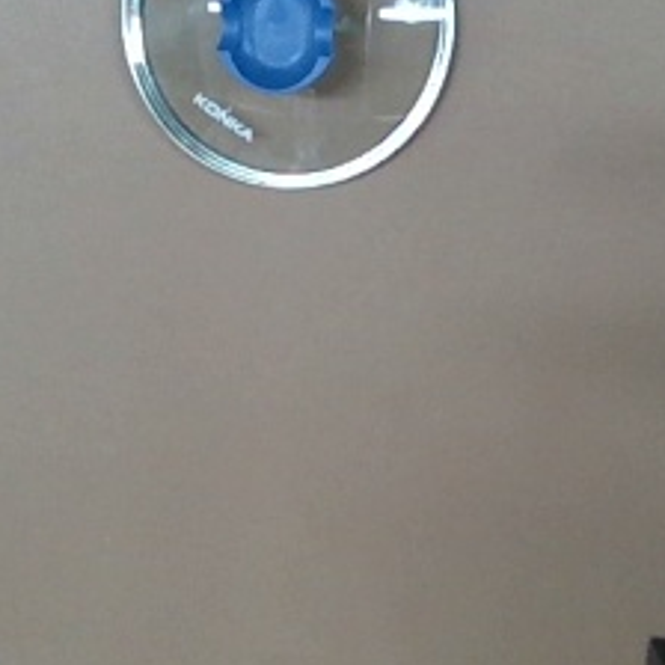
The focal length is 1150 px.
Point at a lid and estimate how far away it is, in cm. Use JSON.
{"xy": [289, 4], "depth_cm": 54.0}
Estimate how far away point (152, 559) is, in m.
0.68
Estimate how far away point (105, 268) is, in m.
0.64
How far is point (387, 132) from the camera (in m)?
0.61
